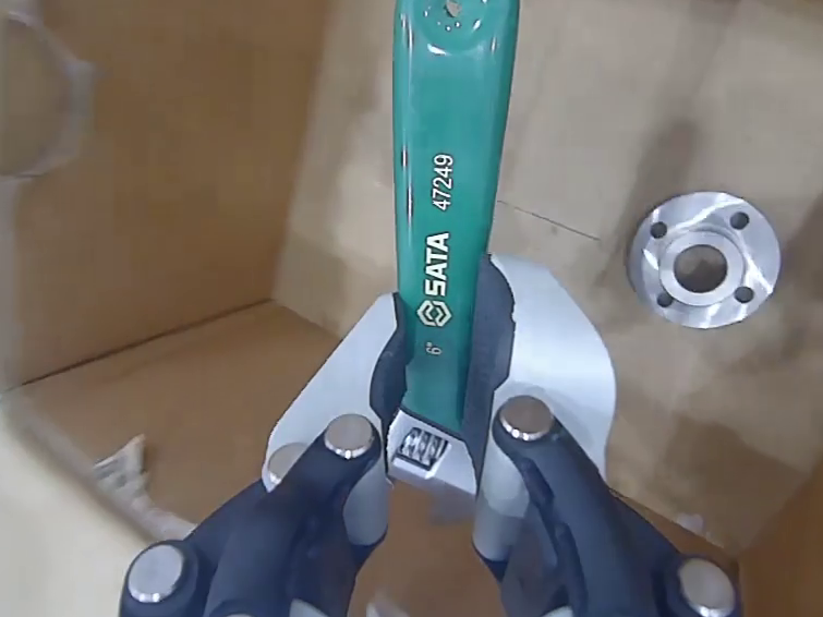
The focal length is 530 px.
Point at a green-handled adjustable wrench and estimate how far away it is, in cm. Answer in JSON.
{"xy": [454, 107], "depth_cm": 10.2}
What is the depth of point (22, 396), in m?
0.202
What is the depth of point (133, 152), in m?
0.205
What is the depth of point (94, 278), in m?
0.216
